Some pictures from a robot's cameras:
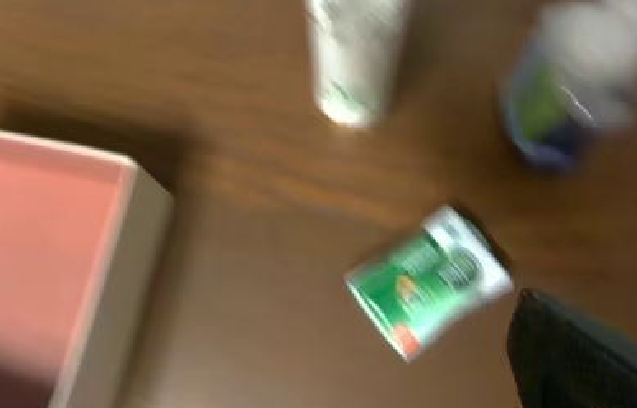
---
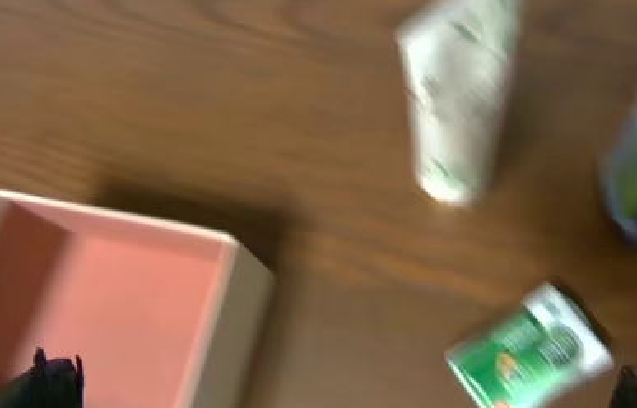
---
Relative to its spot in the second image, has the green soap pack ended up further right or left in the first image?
Left.
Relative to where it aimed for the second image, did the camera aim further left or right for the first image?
Right.
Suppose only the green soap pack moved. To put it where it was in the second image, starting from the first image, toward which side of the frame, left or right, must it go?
Right.
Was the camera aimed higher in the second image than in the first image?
Yes.
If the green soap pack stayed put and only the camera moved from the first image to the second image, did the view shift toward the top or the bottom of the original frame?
The top.
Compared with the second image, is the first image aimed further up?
No.
